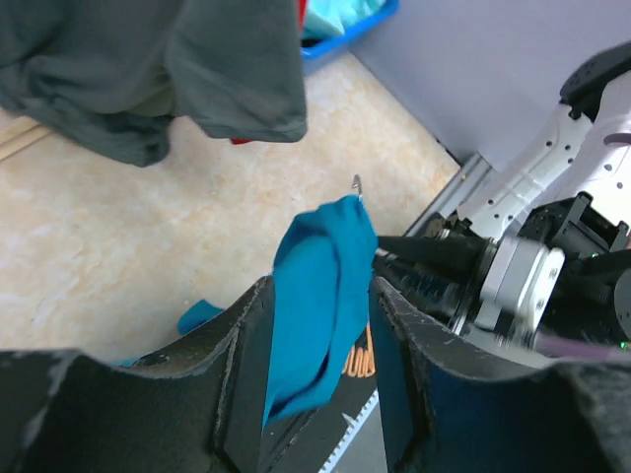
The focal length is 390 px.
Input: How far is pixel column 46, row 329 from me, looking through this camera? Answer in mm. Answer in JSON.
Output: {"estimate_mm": 458}
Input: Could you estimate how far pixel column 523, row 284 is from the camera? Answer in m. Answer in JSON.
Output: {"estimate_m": 0.22}
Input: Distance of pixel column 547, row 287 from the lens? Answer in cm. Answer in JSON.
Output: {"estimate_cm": 22}
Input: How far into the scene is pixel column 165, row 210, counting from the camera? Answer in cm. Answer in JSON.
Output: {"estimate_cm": 56}
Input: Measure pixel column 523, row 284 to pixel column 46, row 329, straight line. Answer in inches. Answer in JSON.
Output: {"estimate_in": 20}
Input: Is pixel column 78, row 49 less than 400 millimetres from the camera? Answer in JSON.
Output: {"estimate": false}
